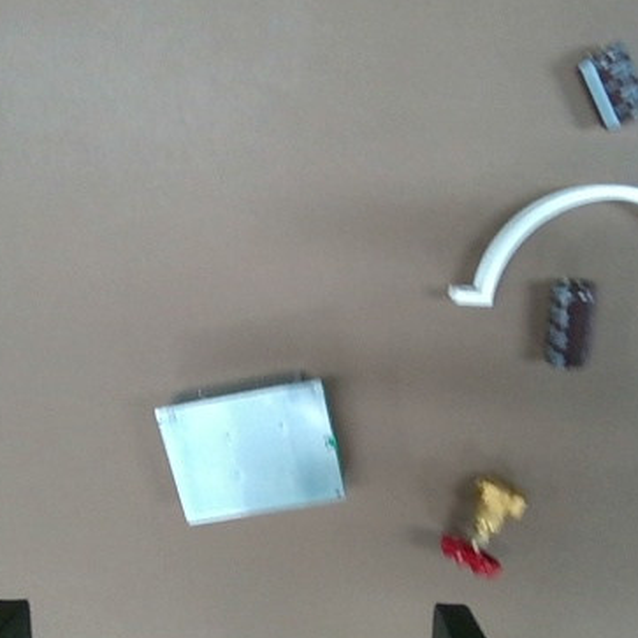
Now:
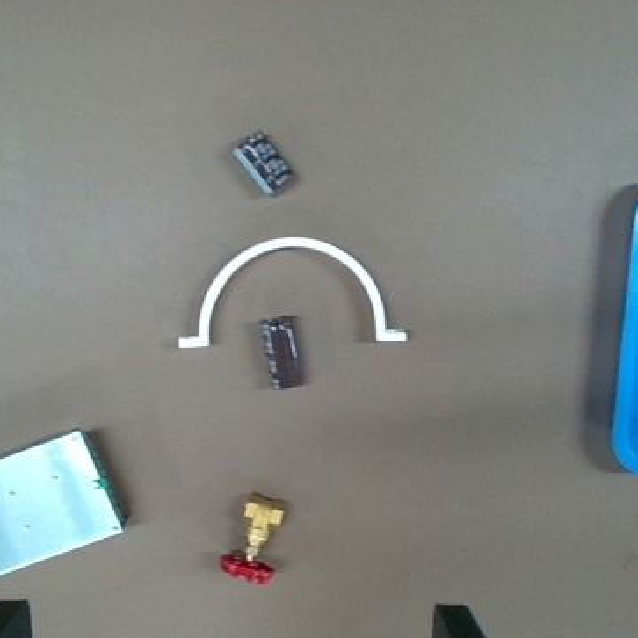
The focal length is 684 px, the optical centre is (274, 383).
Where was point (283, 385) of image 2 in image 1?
[566, 362]
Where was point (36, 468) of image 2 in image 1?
[260, 413]
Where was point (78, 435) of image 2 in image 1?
[318, 386]
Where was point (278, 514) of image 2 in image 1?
[518, 503]
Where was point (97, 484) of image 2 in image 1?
[327, 441]
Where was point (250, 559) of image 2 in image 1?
[476, 549]
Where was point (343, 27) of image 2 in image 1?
out of view
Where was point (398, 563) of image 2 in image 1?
[632, 574]
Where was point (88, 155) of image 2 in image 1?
[388, 41]
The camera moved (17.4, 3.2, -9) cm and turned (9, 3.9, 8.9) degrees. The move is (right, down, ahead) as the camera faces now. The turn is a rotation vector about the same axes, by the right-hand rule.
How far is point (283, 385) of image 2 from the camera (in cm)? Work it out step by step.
In image 1: (566, 362)
Lens distortion: small
With the camera's turn undone = (566, 362) rotated by (-9, -3.9, -8.9) degrees = (515, 428)
Disparity in x = 515 - 283 = 232 px
Pixels from centre = 515 - 274 = 241 px
Depth = (focal length · move right - pixels from centre · move ahead) / disparity = (684 · 17.4 - 241 · (-9)) / 232 = (11901.6 - (-2169)) / 232 = 14070.6 / 232 = 60.6 cm
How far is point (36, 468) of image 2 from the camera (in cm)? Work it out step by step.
In image 1: (260, 413)
Lens distortion: small
With the camera's turn undone = (260, 413) rotated by (-9, -3.9, -8.9) degrees = (226, 528)
Disparity in x = 226 - 36 = 190 px
Pixels from centre = 226 - 274 = -48 px
Depth = (focal length · move right - pixels from centre · move ahead) / disparity = (684 · 17.4 - (-48) · (-9)) / 190 = (11901.6 - 432) / 190 = 11469.6 / 190 = 60.4 cm
